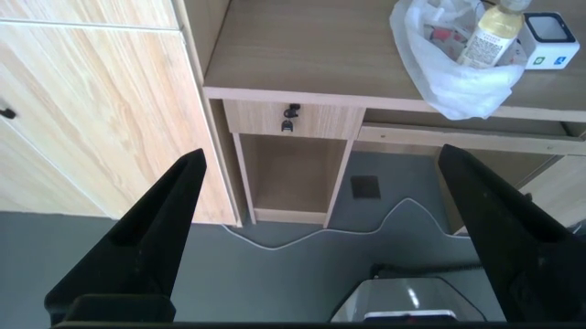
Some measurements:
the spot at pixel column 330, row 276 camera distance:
107.3 cm
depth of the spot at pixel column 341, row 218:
119.2 cm
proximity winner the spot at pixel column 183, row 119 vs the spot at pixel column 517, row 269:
the spot at pixel column 517, row 269
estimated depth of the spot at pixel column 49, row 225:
114.5 cm
